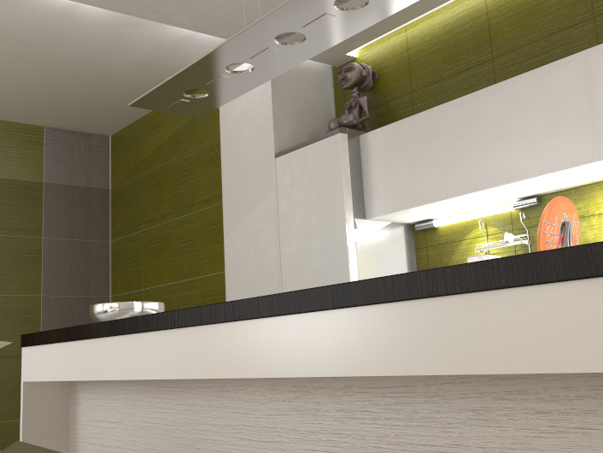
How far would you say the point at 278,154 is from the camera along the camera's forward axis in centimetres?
413

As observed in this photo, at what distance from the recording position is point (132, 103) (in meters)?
2.93

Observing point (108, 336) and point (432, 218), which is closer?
point (108, 336)

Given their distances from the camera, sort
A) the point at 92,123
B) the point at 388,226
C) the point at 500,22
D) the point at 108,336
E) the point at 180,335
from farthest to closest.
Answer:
the point at 92,123 > the point at 388,226 > the point at 500,22 > the point at 108,336 > the point at 180,335

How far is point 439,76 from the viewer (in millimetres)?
3875

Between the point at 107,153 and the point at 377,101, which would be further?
the point at 107,153

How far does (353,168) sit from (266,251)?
736mm

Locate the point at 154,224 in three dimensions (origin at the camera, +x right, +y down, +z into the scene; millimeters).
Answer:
(-1018, -15, 5194)

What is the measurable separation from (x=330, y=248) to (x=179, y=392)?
4.55 ft

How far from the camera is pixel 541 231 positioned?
1743 mm

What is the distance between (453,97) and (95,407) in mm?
2228

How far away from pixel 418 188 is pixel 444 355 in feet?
7.01

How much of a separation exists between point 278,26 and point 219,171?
231 cm

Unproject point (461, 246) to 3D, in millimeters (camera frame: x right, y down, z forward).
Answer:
(771, 95, 3704)

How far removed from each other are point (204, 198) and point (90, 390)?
5.95 ft

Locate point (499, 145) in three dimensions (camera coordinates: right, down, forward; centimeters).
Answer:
(82, -33, 316)

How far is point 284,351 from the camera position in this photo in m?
1.79

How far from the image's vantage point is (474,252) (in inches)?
143

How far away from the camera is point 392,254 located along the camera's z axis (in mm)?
3828

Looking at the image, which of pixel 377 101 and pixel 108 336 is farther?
pixel 377 101

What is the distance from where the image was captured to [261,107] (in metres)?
4.28

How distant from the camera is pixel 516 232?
347 cm

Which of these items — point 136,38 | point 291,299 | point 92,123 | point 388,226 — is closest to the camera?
point 291,299
